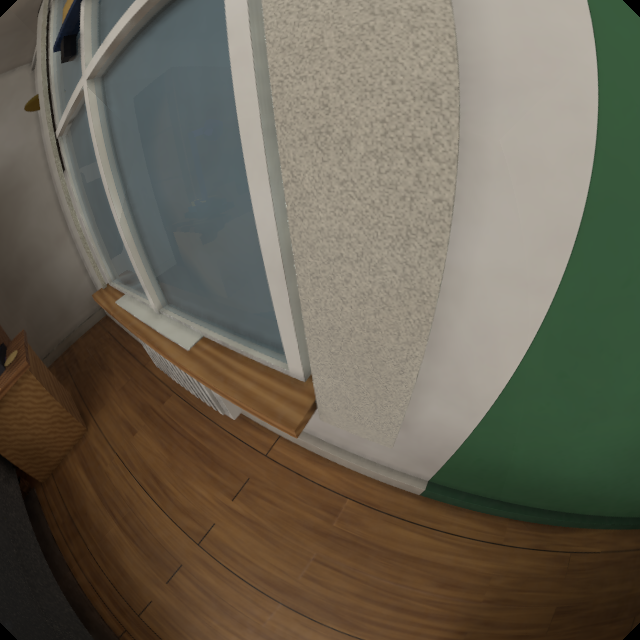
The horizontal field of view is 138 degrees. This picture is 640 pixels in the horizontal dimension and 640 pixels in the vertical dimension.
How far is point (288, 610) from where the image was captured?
0.527 metres

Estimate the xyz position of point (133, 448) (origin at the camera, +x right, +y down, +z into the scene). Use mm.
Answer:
(-990, 682, 1051)

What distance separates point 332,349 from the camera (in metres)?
0.445

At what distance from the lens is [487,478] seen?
63.3cm

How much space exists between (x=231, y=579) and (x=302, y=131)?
128.1 cm

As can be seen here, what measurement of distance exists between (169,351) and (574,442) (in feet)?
3.932

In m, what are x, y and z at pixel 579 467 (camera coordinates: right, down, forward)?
(0.728, 0.414, 0.402)

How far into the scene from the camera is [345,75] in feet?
0.588

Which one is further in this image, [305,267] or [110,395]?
[110,395]

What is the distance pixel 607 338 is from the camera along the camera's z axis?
247mm

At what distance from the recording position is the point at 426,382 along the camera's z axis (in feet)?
1.712

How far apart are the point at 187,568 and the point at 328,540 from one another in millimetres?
596

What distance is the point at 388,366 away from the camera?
0.401 meters

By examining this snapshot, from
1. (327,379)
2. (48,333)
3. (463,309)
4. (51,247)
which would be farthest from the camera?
(48,333)

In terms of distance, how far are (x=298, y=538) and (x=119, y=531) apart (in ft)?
2.828

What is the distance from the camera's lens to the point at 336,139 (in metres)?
0.231

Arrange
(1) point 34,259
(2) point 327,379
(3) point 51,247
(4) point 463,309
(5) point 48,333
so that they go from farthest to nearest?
(5) point 48,333 > (3) point 51,247 > (1) point 34,259 > (2) point 327,379 > (4) point 463,309

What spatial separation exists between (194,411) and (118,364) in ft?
2.871

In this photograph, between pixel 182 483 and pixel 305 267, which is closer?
pixel 305 267

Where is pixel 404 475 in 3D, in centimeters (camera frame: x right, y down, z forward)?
(32.1, 59.1, 85.5)

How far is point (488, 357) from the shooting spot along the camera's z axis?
40.5cm

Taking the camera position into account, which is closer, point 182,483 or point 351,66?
point 351,66

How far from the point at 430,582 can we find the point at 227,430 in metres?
1.116
